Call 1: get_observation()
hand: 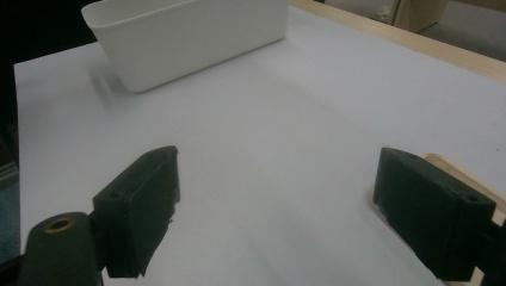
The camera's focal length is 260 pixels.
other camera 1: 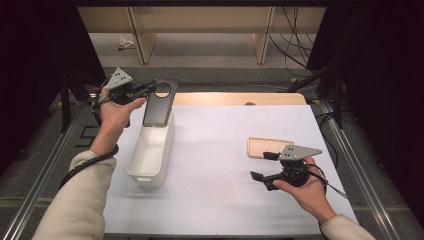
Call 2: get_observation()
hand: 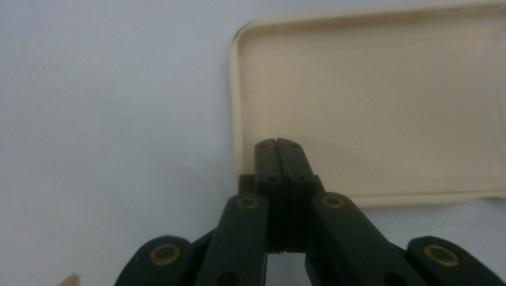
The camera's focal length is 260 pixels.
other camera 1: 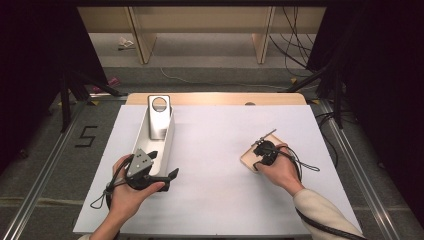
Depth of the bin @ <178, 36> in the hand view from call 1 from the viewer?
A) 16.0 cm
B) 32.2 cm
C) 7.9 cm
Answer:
B
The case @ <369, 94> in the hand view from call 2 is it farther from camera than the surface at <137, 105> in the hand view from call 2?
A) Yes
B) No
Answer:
B
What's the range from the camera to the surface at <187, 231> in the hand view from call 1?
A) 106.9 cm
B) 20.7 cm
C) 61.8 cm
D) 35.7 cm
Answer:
B
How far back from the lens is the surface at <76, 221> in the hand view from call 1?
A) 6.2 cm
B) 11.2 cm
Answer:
A
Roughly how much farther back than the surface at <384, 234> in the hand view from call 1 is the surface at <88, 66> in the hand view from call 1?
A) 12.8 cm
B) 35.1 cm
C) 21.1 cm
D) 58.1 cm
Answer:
C
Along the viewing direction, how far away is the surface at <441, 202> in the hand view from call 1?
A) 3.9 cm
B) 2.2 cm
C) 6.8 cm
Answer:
C
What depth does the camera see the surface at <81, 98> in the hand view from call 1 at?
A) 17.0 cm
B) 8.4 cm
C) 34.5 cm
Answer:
C
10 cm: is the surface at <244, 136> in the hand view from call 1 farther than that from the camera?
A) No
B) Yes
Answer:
B
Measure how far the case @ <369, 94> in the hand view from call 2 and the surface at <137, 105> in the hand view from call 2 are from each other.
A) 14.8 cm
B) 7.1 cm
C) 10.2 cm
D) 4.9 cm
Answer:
C
